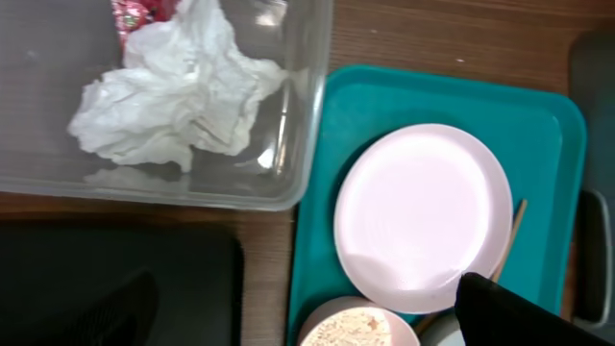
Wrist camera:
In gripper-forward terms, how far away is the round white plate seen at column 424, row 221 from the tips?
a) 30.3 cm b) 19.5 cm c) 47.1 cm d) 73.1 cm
b) 19.5 cm
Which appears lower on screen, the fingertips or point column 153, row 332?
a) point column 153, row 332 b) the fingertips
a) point column 153, row 332
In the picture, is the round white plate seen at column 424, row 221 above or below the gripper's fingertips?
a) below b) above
b) above
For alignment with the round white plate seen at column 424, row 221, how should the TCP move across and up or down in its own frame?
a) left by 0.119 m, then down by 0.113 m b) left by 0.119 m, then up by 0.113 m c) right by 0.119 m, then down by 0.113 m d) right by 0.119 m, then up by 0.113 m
c) right by 0.119 m, then down by 0.113 m
